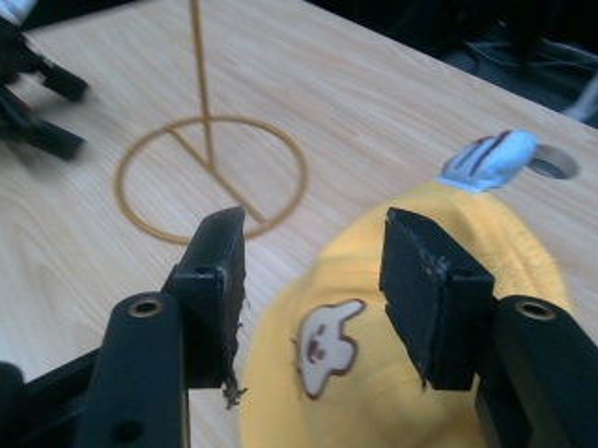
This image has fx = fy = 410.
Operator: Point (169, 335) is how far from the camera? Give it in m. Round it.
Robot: 0.06
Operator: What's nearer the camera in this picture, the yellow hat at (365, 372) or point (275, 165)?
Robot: yellow hat at (365, 372)
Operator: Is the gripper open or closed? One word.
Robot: Open
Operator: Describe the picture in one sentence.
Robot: A black robot gripper is over a yellow cloth item that looks like a hat, with a white cartoon patch and a pale blue piece on top, beside a gold wire stand on a light wood table.
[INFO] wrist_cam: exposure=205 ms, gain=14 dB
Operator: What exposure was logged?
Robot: The logged exposure was 205 ms.
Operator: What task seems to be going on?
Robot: Putting a hat on a stand
